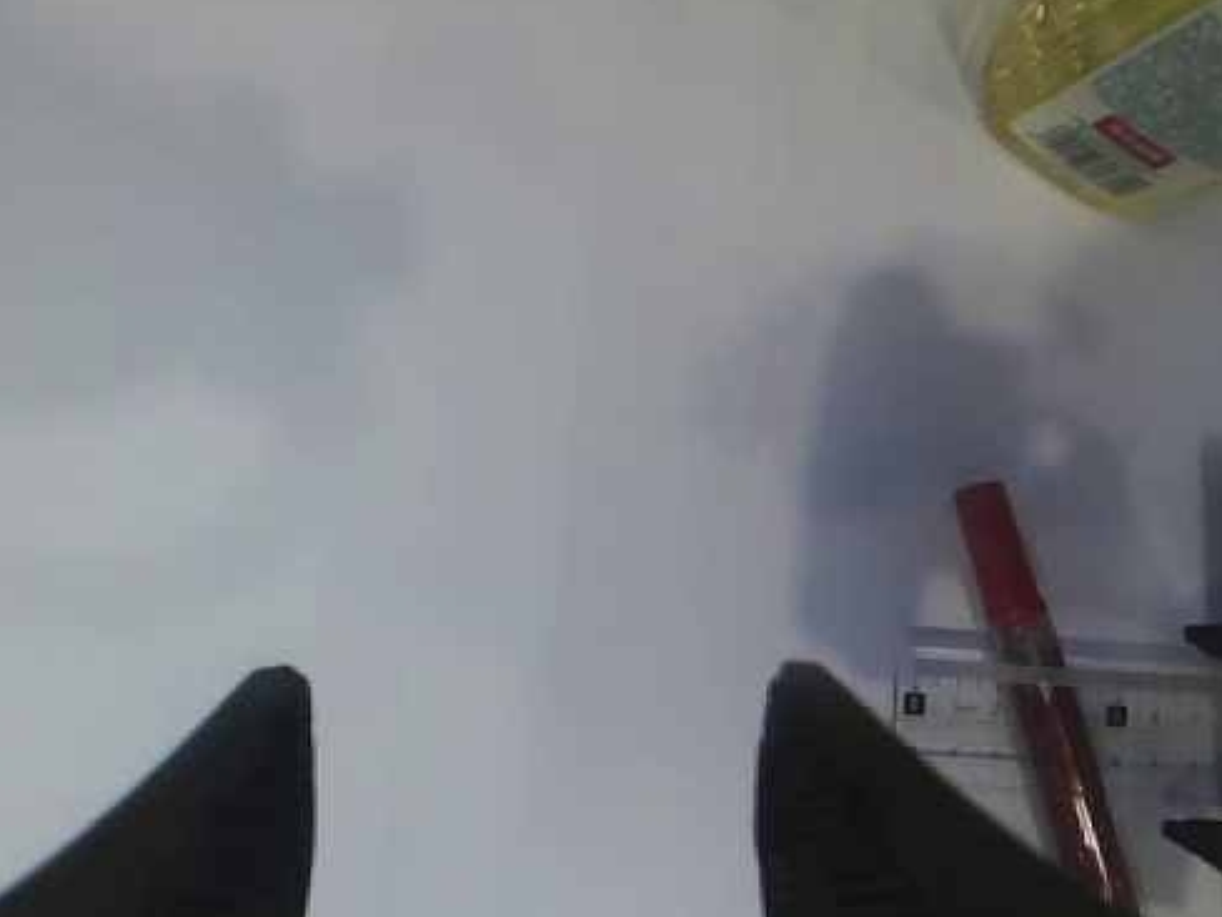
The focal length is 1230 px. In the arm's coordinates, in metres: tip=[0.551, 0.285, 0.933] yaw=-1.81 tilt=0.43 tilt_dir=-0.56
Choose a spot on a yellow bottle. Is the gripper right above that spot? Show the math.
Yellow bottle: pixel (1153, 63)
Spot straight below the gripper: (426, 590)
Error right in the image: about 0.139 m
Error up in the image: about 0.110 m
Image right, in the arm's axes = (cos(yaw), sin(yaw)) = (cos(-1.81), sin(-1.81)) = (-0.237, -0.972)
Image up, in the arm's axes = (-sin(yaw), cos(yaw)) = (0.972, -0.237)
Move = error right * image right + error up * image up = 0.139 * (-0.237, -0.972) + 0.110 * (0.972, -0.237) = (0.074, -0.161) m
New position = tip + move = (0.551, 0.285) + (0.074, -0.161) = (0.625, 0.124) m
Length of the move = sqrt(0.074^2 + (-0.161)^2) = 0.177 m
Lined up (within 0.02 m)? 0.177 >= 0.02, so no
